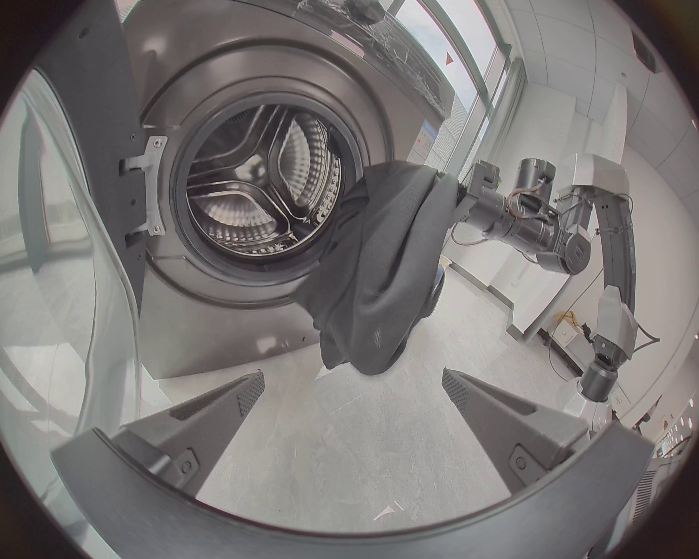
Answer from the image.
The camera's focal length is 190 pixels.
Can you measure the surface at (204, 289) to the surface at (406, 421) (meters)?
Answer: 0.657
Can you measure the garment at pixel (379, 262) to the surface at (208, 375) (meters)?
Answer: 0.530
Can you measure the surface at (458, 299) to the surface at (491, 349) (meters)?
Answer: 0.581
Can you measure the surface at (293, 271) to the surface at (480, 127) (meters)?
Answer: 2.290
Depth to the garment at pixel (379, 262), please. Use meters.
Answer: 0.192
